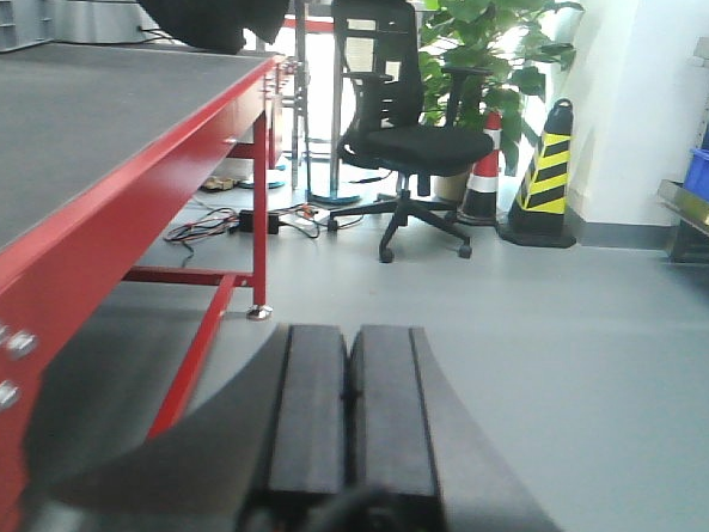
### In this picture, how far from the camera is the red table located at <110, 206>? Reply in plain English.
Around 0.60 meters.

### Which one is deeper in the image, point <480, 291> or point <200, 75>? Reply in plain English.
It's point <480, 291>.

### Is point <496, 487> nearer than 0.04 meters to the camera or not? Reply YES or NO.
NO.

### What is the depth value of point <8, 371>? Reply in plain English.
It's 0.42 meters away.

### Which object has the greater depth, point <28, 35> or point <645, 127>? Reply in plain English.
Point <645, 127>, I'd say.

